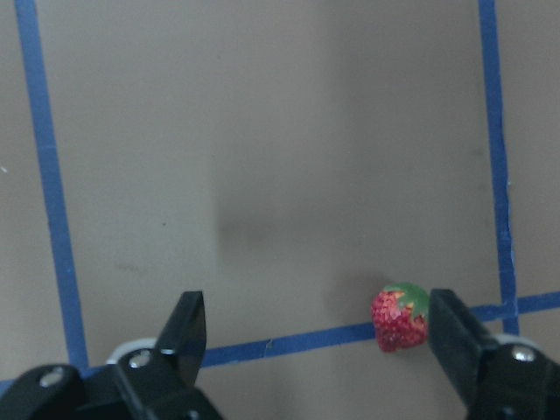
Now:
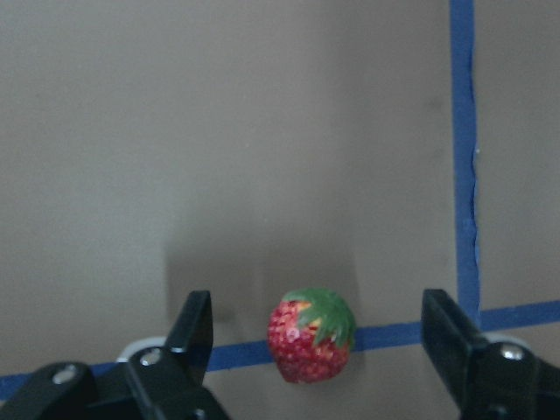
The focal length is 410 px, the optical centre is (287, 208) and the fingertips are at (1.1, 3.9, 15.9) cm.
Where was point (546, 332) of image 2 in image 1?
out of view
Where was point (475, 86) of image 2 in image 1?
[505, 139]
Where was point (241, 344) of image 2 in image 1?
[347, 326]
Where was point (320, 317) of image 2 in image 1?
[413, 301]
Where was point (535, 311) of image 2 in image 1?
[557, 297]
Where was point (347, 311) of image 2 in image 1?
[425, 296]
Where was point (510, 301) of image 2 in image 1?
[539, 290]
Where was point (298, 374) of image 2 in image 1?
[399, 341]
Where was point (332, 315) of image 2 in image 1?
[421, 299]
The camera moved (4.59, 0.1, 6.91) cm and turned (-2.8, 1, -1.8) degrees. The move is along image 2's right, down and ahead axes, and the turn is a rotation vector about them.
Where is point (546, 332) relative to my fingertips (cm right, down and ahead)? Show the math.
In image 1: out of view, so can't triangulate
Depth: about 17.4 cm
Right of the camera = (x - centre x) * depth / focal length = (546 - 287) * 17.4 / 410 = 11.0 cm
Down from the camera = (y - centre y) * depth / focal length = (332 - 208) * 17.4 / 410 = 5.3 cm
Offset = (right, down, depth) - fingertips = (11.0, 5.3, 17.4) - (1.1, 3.9, 15.9) = (9.9, 1.4, 1.5) cm
Would the fingertips close on that exact spot? no
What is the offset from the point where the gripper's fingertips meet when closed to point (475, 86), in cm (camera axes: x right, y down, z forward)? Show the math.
In image 1: (505, 139)
Lens distortion: small
With the camera's turn undone = (505, 139) rotated by (2.8, -1, 1.8) degrees = (500, 126)
Disparity in y = 126 - 86 = 40 px
Pixels from centre = 126 - 208 = -82 px
Depth = (focal length * move down - pixels from centre * move ahead) / disparity = (410 * 0.1 - (-82) * 6.91) / 40 = (41 - (-566.62)) / 40 = 607.62 / 40 = 15.2 cm
Right of the camera = (x - centre x) * depth / focal length = (475 - 287) * 15.2 / 410 = 7.0 cm
Down from the camera = (y - centre y) * depth / focal length = (86 - 208) * 15.2 / 410 = -4.5 cm
Offset = (right, down, depth) - fingertips = (7.0, -4.5, 15.2) - (1.1, 3.9, 15.9) = (5.9, -8.4, -0.7) cm
Would the fingertips close on that exact spot? no
